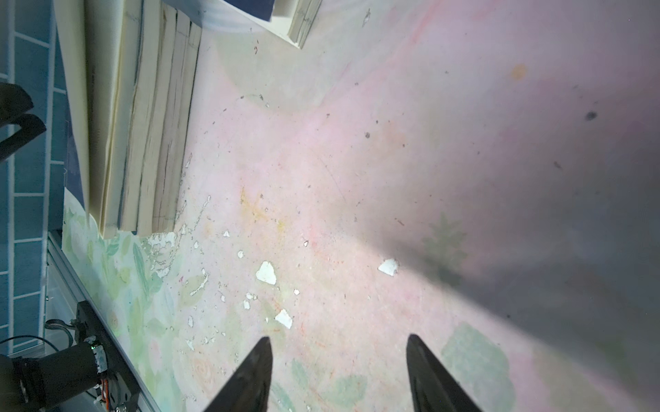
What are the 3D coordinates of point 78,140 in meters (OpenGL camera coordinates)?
(-0.197, 0.051, -0.181)

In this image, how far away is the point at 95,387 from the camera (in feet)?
1.08

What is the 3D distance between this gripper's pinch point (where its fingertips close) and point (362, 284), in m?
0.05

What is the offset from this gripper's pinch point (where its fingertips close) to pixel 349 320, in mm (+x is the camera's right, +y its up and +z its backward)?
(12, -17, -56)

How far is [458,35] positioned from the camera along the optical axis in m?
0.11

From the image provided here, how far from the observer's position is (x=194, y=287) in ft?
0.77

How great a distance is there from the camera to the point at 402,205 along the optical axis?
0.431 ft

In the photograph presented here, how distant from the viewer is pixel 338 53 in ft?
0.48

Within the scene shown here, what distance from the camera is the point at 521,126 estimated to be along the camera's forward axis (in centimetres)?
10.4

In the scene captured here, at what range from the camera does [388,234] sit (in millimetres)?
136

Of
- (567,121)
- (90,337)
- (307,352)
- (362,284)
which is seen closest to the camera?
(567,121)

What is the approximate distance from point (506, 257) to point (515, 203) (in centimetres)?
2.4

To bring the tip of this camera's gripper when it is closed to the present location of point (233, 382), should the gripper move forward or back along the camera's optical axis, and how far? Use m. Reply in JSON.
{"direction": "back", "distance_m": 0.025}

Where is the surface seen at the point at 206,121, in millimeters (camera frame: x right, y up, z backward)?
(-113, 75, -211)

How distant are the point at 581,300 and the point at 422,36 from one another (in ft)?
0.45

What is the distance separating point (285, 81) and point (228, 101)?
6.1cm

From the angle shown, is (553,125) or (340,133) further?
(340,133)

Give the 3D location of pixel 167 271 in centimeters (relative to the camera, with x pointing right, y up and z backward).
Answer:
(-18.0, -6.3, -25.7)

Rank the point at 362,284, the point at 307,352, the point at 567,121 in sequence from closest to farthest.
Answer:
the point at 567,121 → the point at 362,284 → the point at 307,352

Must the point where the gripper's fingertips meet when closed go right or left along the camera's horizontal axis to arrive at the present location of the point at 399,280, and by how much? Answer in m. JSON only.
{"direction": "right", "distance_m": 0.040}

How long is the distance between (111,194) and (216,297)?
11.9 cm

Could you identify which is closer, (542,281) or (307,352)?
(542,281)

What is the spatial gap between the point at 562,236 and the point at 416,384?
86 millimetres

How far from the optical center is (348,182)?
0.15 metres

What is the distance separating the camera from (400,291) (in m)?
0.13

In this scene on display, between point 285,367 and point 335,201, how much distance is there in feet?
0.42
